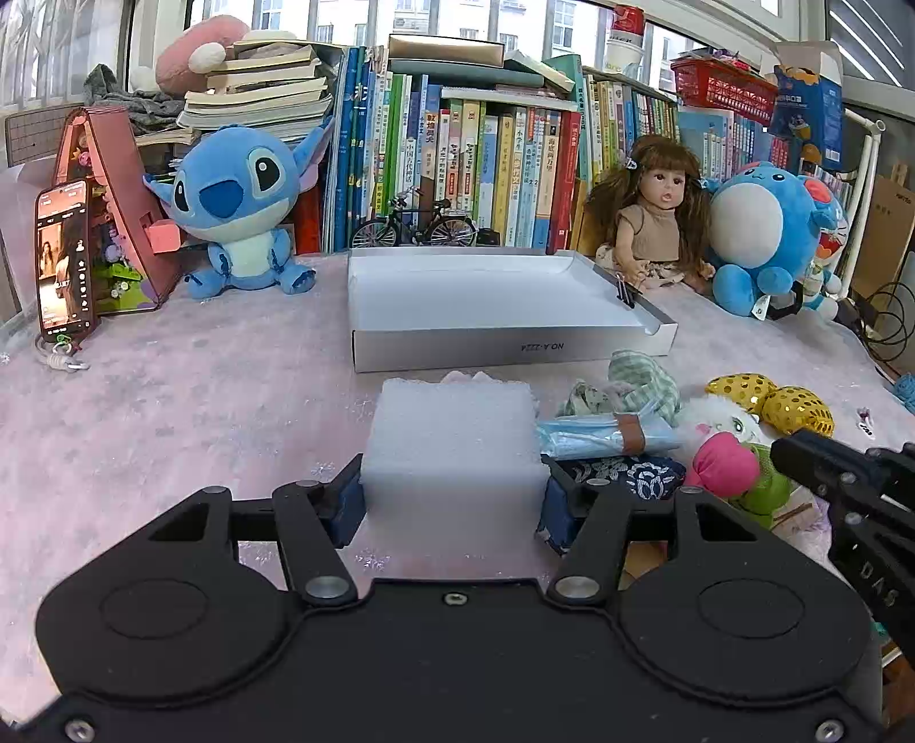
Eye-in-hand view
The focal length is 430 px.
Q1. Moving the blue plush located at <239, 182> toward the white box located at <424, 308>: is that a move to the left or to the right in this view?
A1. right

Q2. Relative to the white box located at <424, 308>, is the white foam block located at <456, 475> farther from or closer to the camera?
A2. closer

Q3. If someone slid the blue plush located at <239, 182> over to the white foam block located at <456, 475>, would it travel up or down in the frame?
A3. down

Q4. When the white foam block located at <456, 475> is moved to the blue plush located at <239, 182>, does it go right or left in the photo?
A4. left

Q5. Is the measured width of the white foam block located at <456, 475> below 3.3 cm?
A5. no

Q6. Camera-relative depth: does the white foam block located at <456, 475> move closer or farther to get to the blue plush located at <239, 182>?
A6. farther

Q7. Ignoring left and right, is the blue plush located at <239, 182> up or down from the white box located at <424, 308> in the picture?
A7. up

